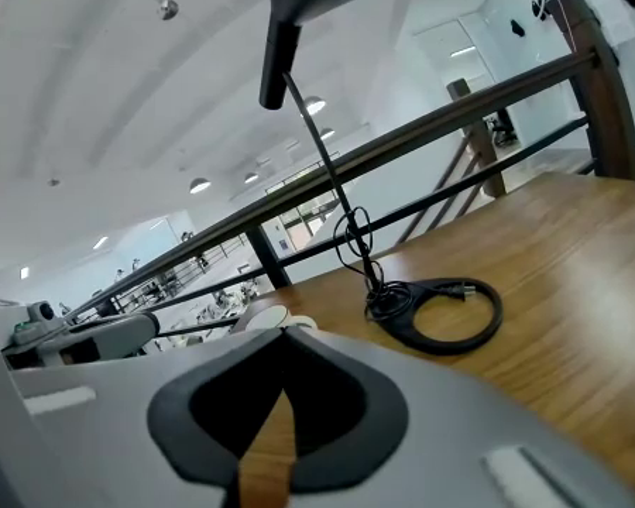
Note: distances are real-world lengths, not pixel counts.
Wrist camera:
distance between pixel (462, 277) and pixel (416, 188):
193 centimetres
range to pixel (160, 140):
362 centimetres
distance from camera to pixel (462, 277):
42 centimetres
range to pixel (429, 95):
253 centimetres
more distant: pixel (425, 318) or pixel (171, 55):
pixel (171, 55)
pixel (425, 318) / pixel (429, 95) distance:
358 centimetres
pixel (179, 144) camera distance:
420 centimetres
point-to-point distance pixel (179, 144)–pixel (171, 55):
266 centimetres
